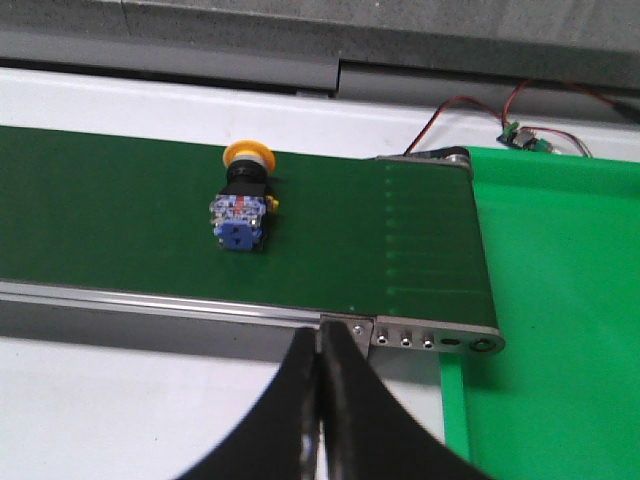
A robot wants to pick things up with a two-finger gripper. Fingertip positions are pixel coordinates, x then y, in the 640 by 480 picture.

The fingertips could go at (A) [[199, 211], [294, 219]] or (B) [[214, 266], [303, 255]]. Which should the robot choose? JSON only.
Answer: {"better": "A", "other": "slips"}

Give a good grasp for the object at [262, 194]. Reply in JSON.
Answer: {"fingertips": [[208, 204], [288, 208]]}

